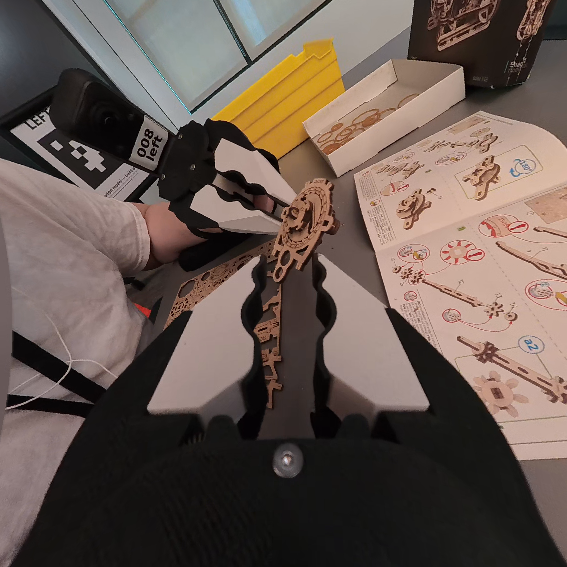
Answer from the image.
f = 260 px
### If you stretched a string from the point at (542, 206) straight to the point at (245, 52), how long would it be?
It's about 113.5 in.

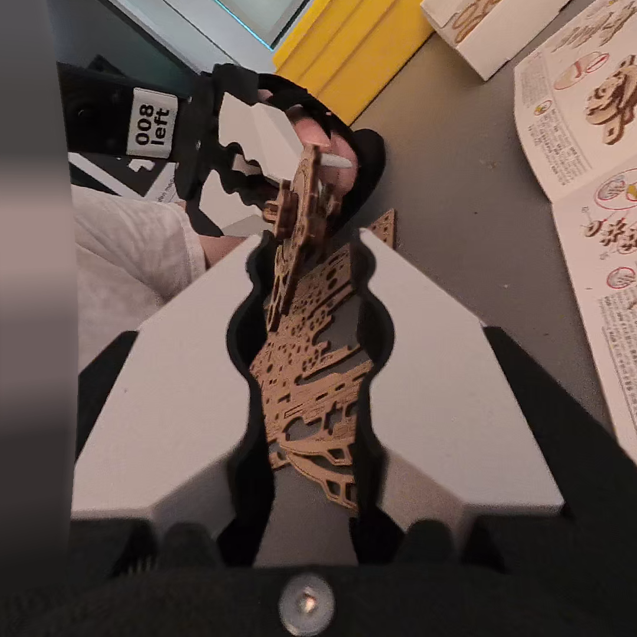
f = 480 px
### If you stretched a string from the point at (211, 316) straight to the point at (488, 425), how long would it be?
It's about 2.2 in.

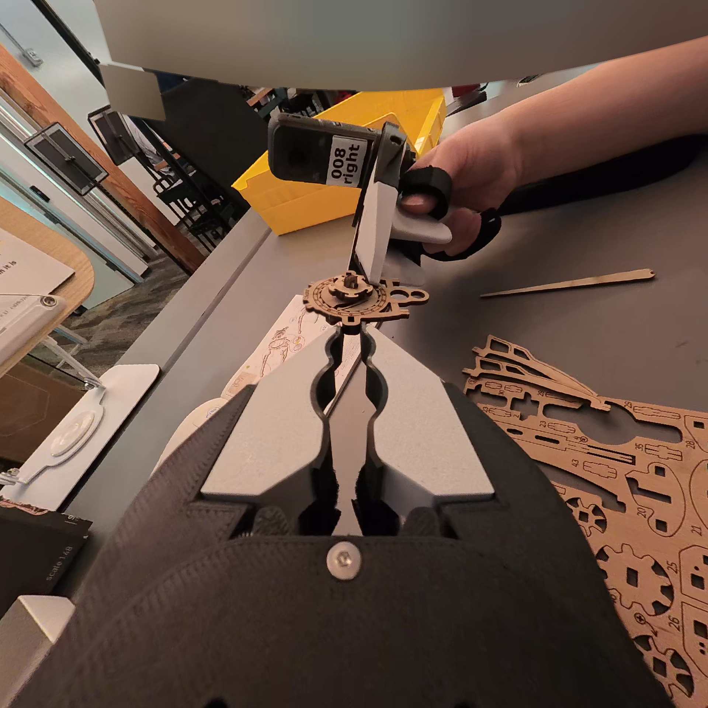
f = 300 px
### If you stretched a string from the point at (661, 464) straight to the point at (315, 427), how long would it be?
It's about 6.5 in.

